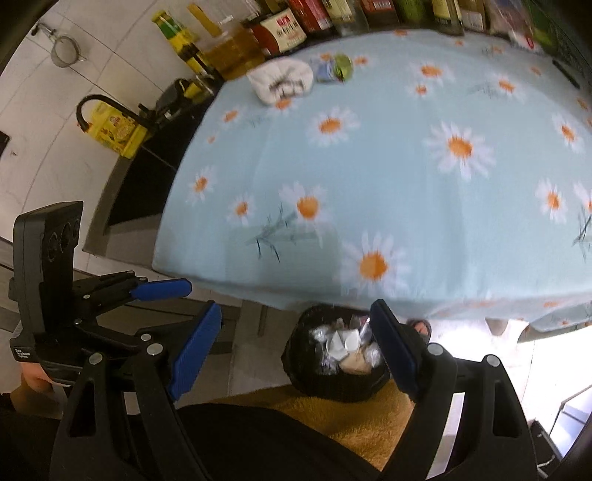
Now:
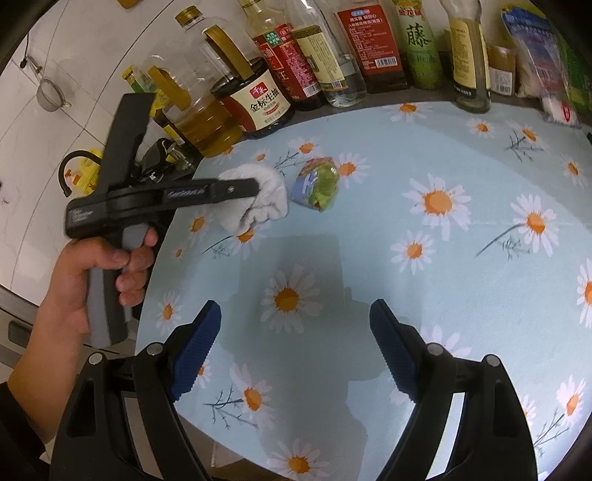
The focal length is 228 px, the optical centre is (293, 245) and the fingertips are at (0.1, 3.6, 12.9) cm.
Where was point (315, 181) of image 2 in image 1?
[336, 62]
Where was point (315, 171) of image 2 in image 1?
[334, 59]
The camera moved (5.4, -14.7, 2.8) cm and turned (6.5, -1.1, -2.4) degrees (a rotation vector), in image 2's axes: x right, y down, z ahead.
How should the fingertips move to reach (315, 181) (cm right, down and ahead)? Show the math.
In image 1: (336, 62)
Lens distortion: too large to triangulate
Estimated depth ≈ 21.5 cm
Right of the camera ≈ 2.2 cm
Down from the camera ≈ -6.2 cm
Offset = (right, down, depth) - fingertips = (2.2, -6.2, 21.5) - (0.1, 3.6, 12.9) = (2.1, -9.8, 8.6) cm
Is that point where the fingertips would close? no
